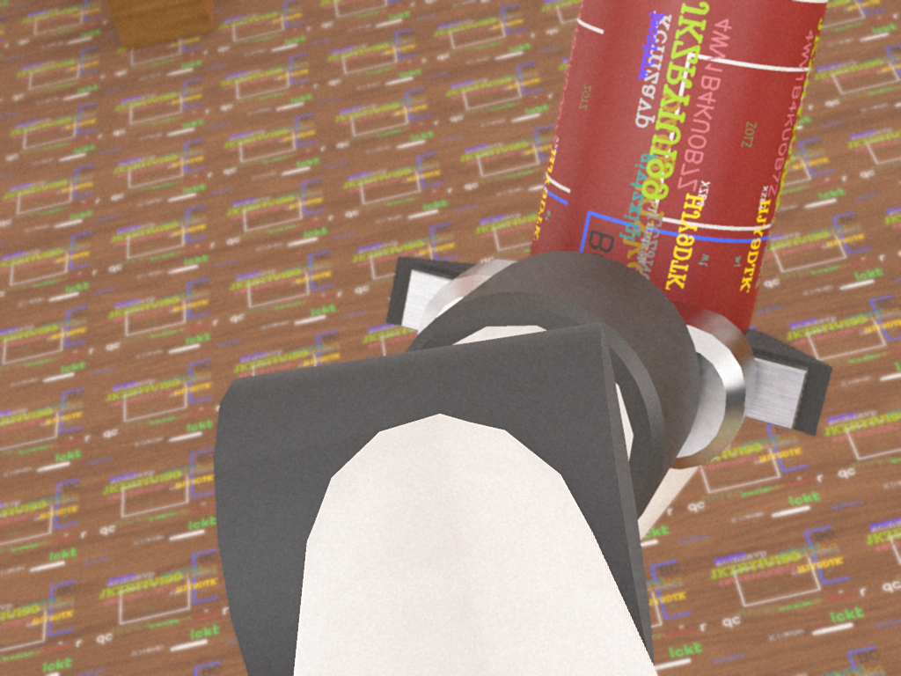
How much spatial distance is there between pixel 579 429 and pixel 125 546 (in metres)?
2.02

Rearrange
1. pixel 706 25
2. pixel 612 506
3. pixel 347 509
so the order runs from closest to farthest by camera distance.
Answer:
pixel 347 509
pixel 612 506
pixel 706 25

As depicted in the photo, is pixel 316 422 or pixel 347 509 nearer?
pixel 347 509

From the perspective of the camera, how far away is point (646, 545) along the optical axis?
85.68 inches

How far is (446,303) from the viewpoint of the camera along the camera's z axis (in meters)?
0.55

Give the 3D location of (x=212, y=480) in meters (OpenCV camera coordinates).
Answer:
(-0.300, 0.179, 2.397)

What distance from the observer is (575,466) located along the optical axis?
1.243 feet

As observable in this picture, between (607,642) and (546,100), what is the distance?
2.64 metres

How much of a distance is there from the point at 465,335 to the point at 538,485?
0.448 feet

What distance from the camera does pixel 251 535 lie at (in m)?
0.39

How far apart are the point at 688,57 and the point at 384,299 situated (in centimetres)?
203.3

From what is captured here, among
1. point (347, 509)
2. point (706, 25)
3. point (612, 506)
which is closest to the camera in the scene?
point (347, 509)

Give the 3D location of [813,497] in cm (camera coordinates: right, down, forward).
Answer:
(41.6, 18.3, 218.1)

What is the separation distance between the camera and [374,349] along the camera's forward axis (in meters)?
2.52

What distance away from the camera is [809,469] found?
2.21 metres

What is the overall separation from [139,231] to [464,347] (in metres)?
2.47

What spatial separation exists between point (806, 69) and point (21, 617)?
1.85 meters

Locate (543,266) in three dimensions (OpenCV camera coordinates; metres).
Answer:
(0.025, -0.019, 0.512)

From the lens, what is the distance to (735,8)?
1.859 feet

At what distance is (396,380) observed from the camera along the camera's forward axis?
1.310ft

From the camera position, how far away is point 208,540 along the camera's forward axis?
7.611 feet

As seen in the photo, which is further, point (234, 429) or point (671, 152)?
point (671, 152)
